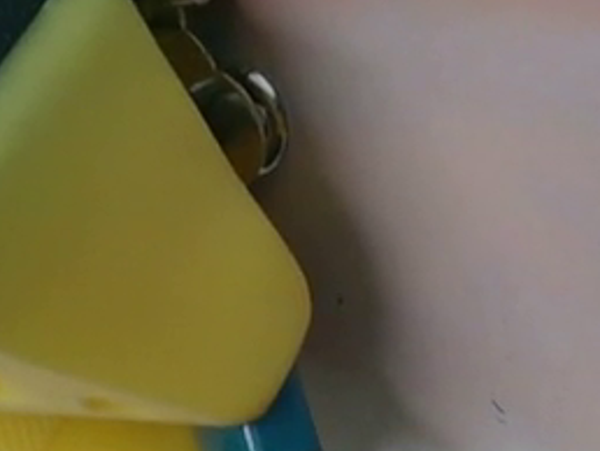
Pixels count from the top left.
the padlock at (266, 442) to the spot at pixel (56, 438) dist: 2cm
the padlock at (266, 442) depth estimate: 9cm
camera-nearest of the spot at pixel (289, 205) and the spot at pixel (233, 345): the spot at pixel (233, 345)
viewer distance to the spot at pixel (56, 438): 9cm
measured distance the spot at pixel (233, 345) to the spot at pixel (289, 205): 3cm
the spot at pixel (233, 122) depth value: 10cm
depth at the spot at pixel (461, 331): 9cm
